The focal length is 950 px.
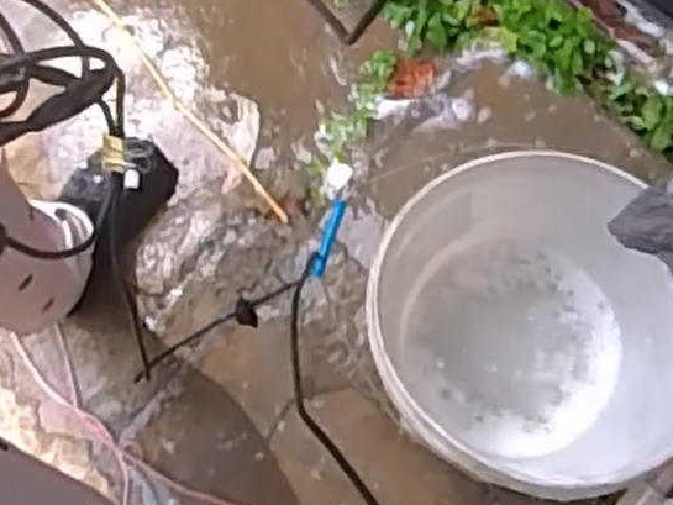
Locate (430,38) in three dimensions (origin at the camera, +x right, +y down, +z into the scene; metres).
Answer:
(0.132, -0.298, 1.297)

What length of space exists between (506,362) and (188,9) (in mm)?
663

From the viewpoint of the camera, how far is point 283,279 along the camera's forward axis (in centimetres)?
120.9

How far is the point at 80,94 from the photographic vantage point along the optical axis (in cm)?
48.5

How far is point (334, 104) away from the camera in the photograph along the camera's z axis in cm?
130.4

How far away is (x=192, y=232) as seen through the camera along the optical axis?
1.28m

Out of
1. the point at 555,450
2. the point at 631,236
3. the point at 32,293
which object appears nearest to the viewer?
the point at 631,236

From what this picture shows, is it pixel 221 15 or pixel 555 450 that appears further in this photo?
pixel 221 15

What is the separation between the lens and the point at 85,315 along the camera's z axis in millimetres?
1252

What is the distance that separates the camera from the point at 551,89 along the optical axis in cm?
120.9

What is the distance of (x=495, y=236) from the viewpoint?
1136 mm

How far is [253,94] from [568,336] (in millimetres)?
548

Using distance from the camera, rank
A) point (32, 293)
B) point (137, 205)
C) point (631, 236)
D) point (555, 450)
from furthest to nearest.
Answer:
point (137, 205) → point (555, 450) → point (32, 293) → point (631, 236)

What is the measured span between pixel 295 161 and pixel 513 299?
1.165 feet

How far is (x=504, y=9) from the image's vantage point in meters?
1.22

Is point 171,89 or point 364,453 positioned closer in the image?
point 364,453

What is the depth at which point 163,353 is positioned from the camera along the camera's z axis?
122.1cm

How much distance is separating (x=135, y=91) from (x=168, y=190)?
14.7 centimetres

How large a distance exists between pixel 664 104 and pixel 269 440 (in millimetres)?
659

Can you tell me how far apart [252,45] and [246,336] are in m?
0.41

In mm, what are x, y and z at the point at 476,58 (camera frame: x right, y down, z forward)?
(184, -255, 1220)

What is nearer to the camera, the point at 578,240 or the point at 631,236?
the point at 631,236

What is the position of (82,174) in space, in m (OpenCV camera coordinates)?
(-0.325, -0.103, 1.251)
